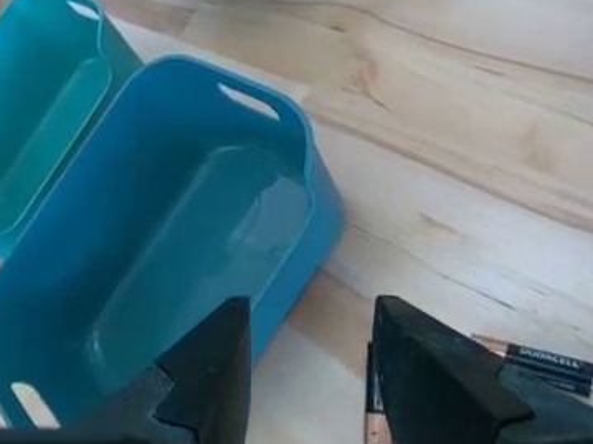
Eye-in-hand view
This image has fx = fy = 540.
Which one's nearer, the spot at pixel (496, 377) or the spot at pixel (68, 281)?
The spot at pixel (496, 377).

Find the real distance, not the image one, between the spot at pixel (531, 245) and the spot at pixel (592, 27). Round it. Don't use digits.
Five inches.

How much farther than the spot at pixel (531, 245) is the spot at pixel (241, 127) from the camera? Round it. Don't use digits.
Three inches.

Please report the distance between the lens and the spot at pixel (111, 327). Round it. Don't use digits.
Fourteen inches.

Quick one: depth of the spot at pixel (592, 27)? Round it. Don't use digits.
Eleven inches.

